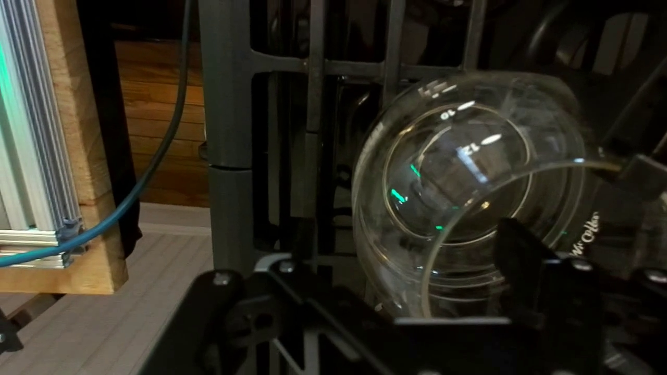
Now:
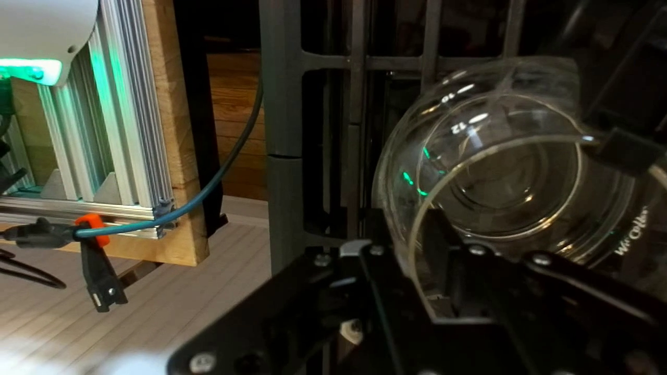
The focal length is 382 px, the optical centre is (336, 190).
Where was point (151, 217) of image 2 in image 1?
[53, 243]
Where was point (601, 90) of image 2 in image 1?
[617, 115]
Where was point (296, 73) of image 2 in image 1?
[245, 74]
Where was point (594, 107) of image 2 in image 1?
[612, 133]
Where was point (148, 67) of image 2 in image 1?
[42, 58]
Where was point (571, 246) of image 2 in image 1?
hidden
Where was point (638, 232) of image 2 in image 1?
[590, 236]
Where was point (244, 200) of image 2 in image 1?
[150, 206]
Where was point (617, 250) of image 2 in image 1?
[571, 252]
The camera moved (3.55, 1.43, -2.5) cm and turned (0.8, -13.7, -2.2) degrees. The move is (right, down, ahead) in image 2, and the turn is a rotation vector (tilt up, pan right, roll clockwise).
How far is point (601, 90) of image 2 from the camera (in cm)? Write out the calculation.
In image 1: (617, 115)
Lens distortion: small
With the camera's turn undone = (617, 115) rotated by (-0.8, 13.7, 2.2) degrees = (794, 118)
Parallax in x = 794 - 601 = 193 px
Pixels from centre = 794 - 336 = 458 px
Depth = (focal length · move right - pixels from centre · move ahead) / parallax = (382 · 3.55 - 458 · (-2.5)) / 193 = (1356.1 - (-1145)) / 193 = 2501.1 / 193 = 13.0 cm
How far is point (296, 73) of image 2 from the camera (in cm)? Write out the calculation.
In image 1: (245, 74)
Lens distortion: small
With the camera's turn undone = (245, 74) rotated by (-0.8, 13.7, 2.2) degrees = (342, 81)
Parallax in x = 342 - 296 = 46 px
Pixels from centre = 342 - 336 = 6 px
Depth = (focal length · move right - pixels from centre · move ahead) / parallax = (382 · 3.55 - 6 · (-2.5)) / 46 = (1356.1 - (-15)) / 46 = 1371.1 / 46 = 29.8 cm
